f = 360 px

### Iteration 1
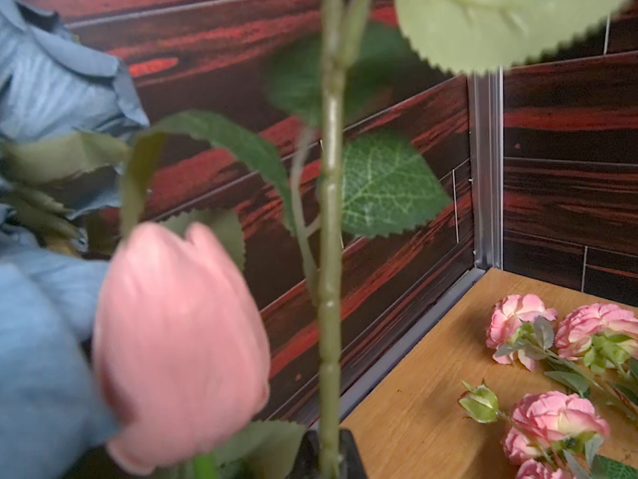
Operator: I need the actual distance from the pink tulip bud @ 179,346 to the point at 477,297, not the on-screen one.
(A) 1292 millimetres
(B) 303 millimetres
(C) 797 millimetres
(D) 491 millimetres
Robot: (D) 491 millimetres
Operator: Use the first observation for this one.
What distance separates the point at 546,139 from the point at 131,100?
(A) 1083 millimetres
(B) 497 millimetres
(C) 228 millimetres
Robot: (B) 497 millimetres
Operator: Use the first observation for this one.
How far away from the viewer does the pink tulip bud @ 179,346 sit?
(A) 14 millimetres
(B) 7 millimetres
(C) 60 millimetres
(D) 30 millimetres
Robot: (C) 60 millimetres

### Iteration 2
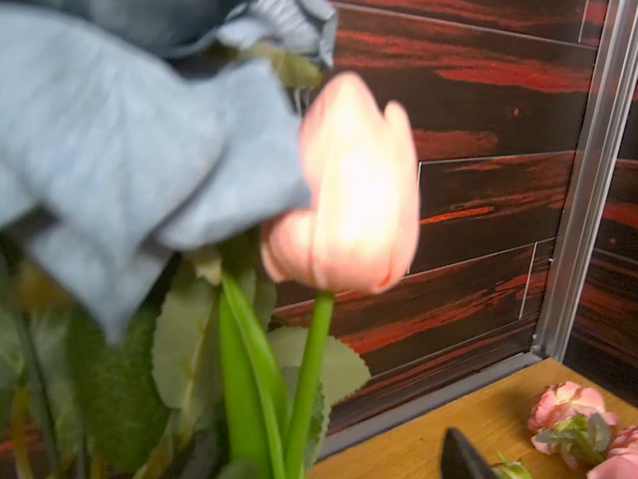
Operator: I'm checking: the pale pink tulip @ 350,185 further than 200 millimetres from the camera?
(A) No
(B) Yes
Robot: (A) No
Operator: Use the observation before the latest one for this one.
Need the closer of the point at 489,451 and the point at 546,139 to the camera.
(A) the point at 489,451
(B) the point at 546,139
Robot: (A) the point at 489,451

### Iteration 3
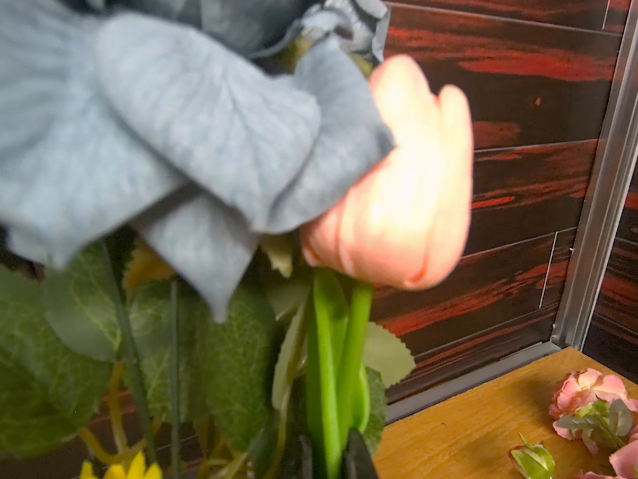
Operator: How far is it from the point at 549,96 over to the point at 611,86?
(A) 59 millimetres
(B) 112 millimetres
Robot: (B) 112 millimetres
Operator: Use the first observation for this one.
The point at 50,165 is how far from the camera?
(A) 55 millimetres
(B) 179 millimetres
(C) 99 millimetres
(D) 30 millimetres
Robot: (C) 99 millimetres
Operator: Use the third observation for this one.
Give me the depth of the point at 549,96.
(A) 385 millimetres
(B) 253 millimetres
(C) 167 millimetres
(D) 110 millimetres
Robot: (A) 385 millimetres
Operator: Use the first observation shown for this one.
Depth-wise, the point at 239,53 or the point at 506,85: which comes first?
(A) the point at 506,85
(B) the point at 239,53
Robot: (B) the point at 239,53
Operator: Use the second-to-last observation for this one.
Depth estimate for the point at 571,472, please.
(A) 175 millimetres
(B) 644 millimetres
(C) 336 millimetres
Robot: (C) 336 millimetres
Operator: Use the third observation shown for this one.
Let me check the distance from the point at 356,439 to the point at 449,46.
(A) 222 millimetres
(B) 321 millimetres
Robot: (B) 321 millimetres
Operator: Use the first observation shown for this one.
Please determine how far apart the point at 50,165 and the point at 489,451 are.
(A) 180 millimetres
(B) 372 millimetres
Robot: (B) 372 millimetres
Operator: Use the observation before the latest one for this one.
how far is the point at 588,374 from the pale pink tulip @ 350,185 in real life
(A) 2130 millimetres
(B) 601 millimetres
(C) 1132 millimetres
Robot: (B) 601 millimetres
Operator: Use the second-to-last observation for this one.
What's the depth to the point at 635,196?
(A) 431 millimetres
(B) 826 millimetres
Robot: (A) 431 millimetres
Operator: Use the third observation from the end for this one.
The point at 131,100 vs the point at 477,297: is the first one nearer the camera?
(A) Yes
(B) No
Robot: (A) Yes
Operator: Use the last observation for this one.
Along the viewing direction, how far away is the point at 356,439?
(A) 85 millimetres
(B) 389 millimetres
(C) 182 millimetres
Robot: (A) 85 millimetres
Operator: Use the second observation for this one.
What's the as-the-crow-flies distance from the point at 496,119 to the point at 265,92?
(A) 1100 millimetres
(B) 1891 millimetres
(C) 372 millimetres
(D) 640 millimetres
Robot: (C) 372 millimetres
